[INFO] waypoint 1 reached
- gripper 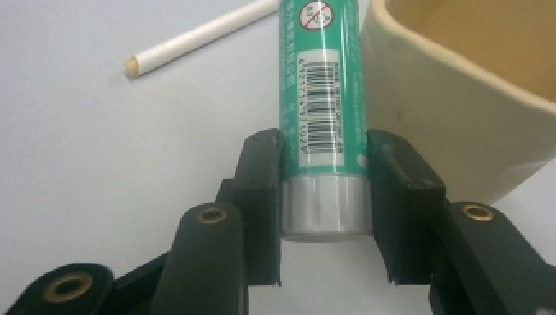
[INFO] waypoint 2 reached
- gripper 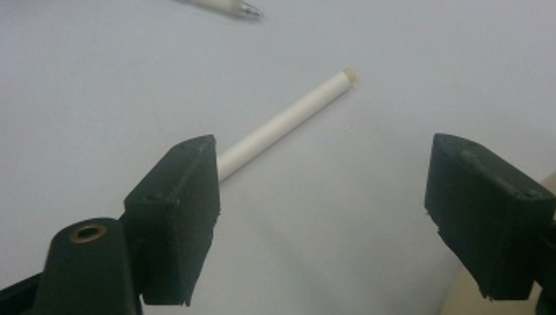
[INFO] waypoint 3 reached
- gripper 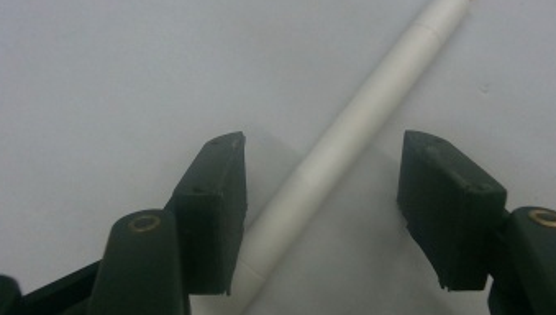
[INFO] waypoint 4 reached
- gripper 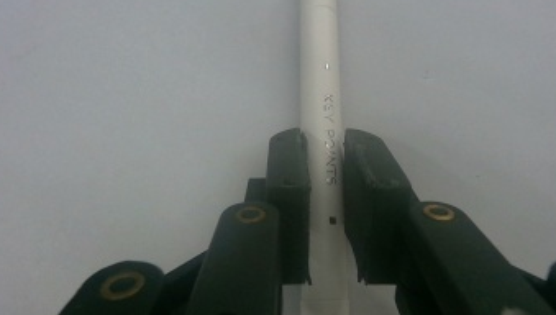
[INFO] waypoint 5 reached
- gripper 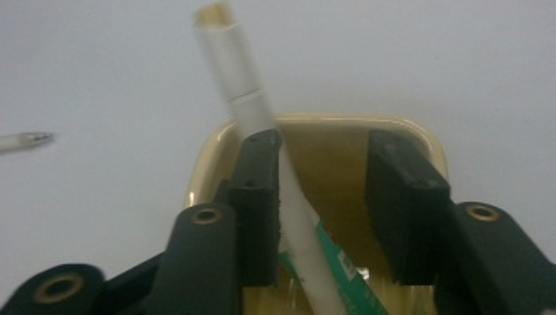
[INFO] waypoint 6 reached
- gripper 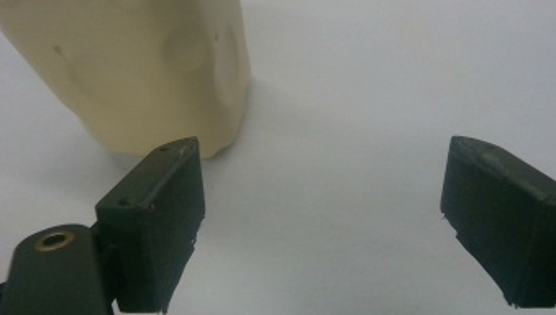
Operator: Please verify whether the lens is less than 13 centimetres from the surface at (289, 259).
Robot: no
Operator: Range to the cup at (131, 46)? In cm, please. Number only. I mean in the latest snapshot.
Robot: 13.3
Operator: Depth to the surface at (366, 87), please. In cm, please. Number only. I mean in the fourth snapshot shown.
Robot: 12.1
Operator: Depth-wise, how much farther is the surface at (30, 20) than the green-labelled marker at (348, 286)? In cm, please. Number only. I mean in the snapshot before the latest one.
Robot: 24.2
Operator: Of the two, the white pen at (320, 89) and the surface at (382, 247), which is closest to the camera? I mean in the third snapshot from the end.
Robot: surface at (382, 247)
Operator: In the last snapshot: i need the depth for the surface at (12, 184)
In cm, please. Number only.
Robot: 20.3
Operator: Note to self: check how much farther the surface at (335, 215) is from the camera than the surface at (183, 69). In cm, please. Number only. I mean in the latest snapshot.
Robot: 3.4
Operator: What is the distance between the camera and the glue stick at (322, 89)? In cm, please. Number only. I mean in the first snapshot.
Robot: 10.0
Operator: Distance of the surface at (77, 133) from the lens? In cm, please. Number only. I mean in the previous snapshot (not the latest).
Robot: 29.2
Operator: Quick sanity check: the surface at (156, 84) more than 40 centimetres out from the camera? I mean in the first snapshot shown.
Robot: no
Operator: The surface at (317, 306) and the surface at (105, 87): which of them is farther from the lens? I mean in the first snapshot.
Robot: surface at (105, 87)
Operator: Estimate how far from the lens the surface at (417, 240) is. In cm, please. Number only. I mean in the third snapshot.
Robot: 9.0
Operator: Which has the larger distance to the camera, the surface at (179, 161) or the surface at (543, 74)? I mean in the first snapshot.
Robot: surface at (179, 161)
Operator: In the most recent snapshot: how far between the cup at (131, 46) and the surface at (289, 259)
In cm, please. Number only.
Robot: 11.1
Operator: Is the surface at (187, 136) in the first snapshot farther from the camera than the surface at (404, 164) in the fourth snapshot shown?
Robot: yes
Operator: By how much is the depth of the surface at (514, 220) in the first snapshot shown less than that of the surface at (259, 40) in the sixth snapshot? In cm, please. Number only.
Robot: 6.4
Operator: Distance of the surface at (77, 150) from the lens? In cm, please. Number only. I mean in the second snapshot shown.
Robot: 20.8
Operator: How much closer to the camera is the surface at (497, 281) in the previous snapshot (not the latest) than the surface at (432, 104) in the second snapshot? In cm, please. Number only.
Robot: 17.3
